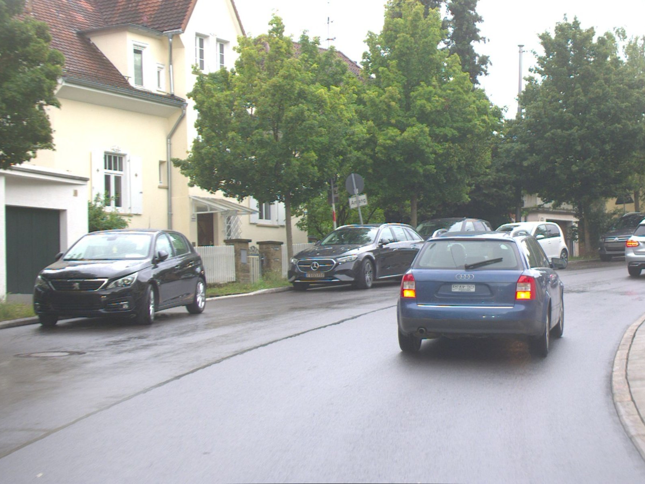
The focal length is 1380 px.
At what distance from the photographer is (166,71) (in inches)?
1581

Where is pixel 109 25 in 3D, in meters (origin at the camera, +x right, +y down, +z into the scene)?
(-6.36, -6.44, 41.40)

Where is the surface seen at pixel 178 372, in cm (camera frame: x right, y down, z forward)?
(-148, 134, 1430)

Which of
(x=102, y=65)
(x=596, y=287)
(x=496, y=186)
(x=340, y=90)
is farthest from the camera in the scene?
(x=496, y=186)

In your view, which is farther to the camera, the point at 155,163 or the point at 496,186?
the point at 496,186

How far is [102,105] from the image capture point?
37.6 metres

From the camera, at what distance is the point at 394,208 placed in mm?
45772

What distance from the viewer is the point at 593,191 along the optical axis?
5189 centimetres

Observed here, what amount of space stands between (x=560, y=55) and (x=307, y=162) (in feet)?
68.3

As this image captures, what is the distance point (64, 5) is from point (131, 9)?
2.47 meters

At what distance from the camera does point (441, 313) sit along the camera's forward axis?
49.0ft

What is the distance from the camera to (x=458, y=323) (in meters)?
14.8

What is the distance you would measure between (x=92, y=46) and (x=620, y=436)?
3079 centimetres

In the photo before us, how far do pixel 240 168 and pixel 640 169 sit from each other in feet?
73.0

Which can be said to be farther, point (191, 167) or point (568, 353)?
point (191, 167)

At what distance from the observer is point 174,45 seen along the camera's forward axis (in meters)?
40.6

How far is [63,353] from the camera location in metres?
16.4

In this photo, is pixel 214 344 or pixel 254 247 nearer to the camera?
pixel 214 344

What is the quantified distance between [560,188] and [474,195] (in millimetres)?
9987

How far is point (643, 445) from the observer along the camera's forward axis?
9.75m

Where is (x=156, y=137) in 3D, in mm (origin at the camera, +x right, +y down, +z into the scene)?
(-4761, -2962, 39620)

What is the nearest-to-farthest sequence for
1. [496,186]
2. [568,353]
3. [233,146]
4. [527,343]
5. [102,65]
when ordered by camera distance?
[527,343] → [568,353] → [233,146] → [102,65] → [496,186]

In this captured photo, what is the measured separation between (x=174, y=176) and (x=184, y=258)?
18.2 m
